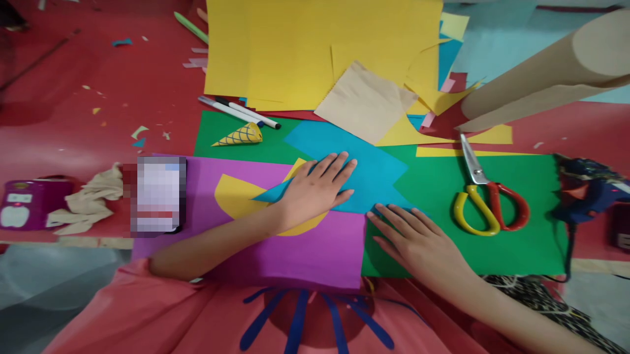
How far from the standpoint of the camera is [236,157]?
0.27 m

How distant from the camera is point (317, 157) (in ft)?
0.86

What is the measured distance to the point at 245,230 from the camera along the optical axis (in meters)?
0.19

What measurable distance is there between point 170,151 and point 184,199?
11.2 centimetres

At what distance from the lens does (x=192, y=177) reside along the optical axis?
0.26 meters

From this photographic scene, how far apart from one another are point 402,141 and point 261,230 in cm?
28.3

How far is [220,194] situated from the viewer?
259mm

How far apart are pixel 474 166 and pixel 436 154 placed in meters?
0.06

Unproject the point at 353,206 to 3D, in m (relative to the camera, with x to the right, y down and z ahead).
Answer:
(0.060, 0.063, 0.258)

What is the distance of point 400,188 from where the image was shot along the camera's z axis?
26.0 cm

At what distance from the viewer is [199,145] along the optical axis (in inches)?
10.58

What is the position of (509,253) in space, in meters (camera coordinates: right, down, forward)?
(0.554, 0.291, 0.448)

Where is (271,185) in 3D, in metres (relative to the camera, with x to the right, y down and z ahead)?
(-0.079, 0.016, 0.260)

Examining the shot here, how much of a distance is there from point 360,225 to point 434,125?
0.26 meters

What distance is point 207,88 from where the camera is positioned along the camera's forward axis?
264 millimetres

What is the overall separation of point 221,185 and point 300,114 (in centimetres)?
20.7

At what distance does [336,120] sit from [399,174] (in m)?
0.16

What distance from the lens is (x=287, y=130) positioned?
266mm
